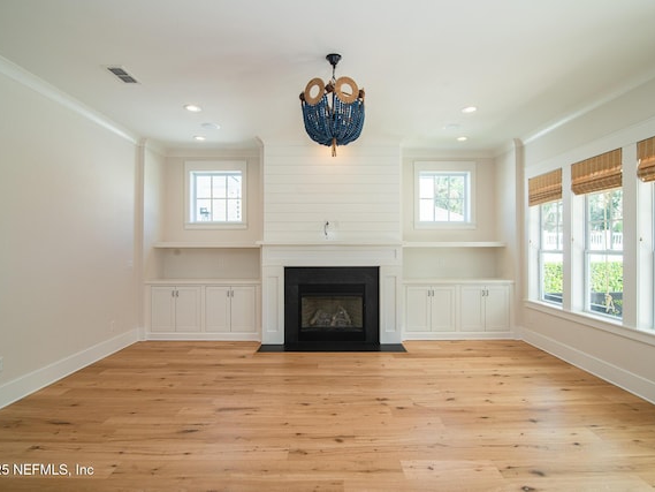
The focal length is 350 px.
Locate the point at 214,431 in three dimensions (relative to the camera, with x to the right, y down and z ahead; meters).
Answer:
(-0.80, 1.32, 2.52)

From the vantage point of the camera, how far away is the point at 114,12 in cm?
226

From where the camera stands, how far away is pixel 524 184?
15.8 feet

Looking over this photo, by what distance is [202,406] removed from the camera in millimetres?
2930

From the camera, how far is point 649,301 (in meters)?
3.04

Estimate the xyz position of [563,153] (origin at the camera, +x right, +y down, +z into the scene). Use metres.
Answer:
(2.75, -1.07, 4.03)

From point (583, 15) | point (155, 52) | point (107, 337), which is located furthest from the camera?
point (107, 337)

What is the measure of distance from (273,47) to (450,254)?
13.2 feet

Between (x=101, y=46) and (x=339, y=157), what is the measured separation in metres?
2.84

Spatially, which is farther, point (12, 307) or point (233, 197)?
point (233, 197)

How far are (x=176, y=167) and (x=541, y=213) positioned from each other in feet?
17.6

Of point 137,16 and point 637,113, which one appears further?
point 637,113

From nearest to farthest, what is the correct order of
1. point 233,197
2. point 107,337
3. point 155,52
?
1. point 155,52
2. point 107,337
3. point 233,197

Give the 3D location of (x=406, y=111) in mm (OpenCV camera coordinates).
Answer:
(888, -1496, 3883)

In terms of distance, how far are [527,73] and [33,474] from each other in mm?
4526

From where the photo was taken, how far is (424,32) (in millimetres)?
2444

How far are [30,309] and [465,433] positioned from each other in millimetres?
3775

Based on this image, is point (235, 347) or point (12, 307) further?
point (235, 347)

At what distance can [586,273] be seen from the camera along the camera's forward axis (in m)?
3.89

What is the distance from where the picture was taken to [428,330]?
4961mm

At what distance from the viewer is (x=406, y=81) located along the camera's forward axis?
10.4 ft

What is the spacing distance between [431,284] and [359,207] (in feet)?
4.85

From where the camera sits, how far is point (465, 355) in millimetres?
4221
